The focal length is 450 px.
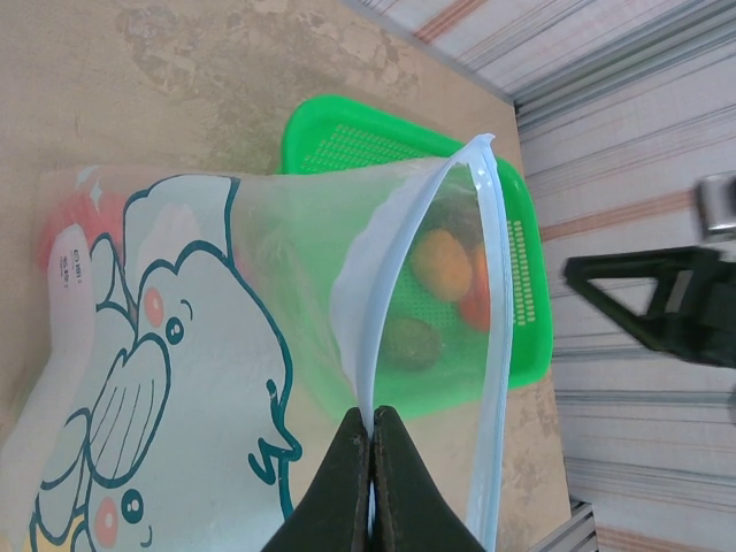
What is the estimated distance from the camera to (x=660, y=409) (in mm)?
689

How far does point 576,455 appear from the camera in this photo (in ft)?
2.533

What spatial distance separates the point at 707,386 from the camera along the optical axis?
0.648 meters

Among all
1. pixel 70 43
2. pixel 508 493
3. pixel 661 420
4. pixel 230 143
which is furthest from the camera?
pixel 661 420

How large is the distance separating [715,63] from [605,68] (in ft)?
0.494

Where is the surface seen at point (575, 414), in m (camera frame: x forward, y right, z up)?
(0.777, 0.371, -0.247)

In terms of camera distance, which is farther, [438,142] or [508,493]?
[508,493]

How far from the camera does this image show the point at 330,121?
37.2cm

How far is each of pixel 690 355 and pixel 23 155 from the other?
439 mm

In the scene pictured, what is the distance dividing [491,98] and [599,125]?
19.7 cm

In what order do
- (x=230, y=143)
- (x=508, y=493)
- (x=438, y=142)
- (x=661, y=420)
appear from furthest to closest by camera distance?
1. (x=661, y=420)
2. (x=508, y=493)
3. (x=438, y=142)
4. (x=230, y=143)

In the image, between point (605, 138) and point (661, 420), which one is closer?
point (661, 420)

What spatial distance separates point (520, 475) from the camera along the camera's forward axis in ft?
2.043

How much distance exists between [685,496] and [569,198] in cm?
50.1

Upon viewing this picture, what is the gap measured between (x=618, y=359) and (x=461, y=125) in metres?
0.459

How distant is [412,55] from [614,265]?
460mm

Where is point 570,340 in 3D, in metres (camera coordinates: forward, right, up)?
(0.791, 0.368, -0.120)

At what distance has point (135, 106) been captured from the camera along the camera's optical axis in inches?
13.73

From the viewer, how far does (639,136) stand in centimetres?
72.9

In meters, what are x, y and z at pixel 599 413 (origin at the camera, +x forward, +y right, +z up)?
(0.750, 0.399, -0.237)

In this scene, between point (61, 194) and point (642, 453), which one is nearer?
point (61, 194)

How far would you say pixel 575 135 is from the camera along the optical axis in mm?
803

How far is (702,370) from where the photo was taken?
2.147ft
